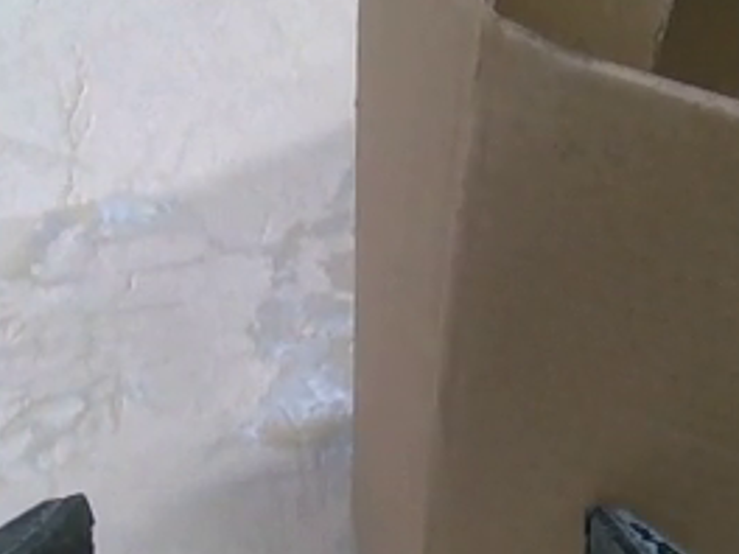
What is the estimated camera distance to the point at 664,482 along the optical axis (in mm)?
137

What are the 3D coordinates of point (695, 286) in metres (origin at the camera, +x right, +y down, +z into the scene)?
(0.035, 0.001, 0.116)

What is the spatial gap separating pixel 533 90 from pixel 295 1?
27.8cm

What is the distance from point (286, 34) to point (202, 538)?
0.575 ft

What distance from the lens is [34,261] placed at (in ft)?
0.99

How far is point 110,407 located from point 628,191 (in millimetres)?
197

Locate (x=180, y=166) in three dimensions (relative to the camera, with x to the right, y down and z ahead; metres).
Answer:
(-0.056, -0.032, 0.327)

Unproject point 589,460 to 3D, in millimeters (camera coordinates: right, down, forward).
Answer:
(29, 24, 141)

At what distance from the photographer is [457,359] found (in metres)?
0.14

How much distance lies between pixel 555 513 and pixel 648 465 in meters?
0.02

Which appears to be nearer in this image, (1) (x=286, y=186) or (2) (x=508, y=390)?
(2) (x=508, y=390)

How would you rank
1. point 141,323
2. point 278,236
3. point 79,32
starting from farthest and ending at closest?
point 79,32 > point 278,236 > point 141,323

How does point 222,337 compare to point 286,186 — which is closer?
point 222,337

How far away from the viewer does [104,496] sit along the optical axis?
0.27 metres

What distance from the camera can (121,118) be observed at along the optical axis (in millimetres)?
334

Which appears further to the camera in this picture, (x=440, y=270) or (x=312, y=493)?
(x=312, y=493)

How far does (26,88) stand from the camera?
0.34 m

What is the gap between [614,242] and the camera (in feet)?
0.38

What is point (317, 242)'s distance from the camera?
1.044ft

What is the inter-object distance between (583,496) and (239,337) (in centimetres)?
16.4

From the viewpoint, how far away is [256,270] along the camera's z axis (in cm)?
31.0

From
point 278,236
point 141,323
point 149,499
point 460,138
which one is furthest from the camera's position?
point 278,236

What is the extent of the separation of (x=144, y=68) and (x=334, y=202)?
0.250 feet
